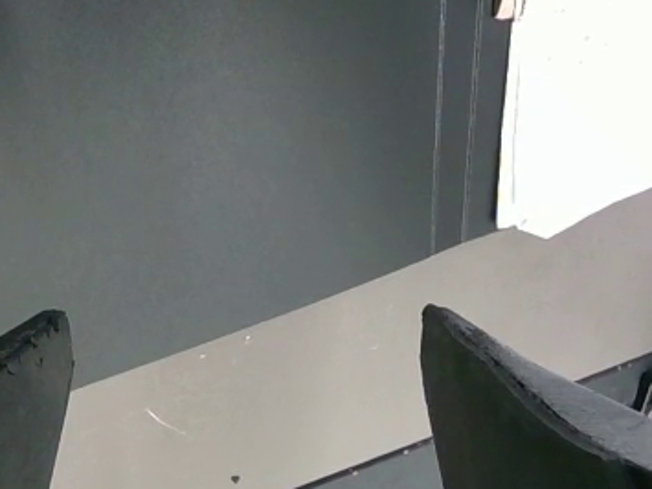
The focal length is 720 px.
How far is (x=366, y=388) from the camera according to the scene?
363 mm

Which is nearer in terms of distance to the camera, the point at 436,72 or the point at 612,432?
the point at 612,432

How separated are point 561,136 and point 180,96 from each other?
20.0 cm

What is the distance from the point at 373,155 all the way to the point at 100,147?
0.380 ft

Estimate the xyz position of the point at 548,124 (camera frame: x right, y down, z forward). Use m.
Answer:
(0.103, -0.056, 0.349)

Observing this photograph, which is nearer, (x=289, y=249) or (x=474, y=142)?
(x=289, y=249)

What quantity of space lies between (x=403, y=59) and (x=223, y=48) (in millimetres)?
79

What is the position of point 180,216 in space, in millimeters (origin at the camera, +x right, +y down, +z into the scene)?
(-53, -10, 258)

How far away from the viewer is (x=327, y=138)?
11.07 inches

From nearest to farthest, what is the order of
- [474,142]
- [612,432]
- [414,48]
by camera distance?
[612,432] < [414,48] < [474,142]

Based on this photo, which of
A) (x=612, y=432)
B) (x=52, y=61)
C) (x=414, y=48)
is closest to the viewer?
(x=612, y=432)

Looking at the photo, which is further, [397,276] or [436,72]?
[397,276]

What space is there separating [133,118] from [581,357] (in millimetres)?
339

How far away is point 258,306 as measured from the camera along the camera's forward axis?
297 millimetres

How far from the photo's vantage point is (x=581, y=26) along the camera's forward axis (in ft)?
1.09

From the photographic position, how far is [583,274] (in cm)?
42.4

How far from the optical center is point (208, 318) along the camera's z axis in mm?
285

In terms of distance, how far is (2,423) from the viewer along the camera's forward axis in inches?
4.04

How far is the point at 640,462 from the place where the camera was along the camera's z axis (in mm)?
76

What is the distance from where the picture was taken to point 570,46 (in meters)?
0.33

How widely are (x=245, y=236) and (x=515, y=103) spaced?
14.0cm

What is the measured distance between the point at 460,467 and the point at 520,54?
236 mm

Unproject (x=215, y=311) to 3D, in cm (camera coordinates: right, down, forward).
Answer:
(-4.5, 2.7, 28.6)
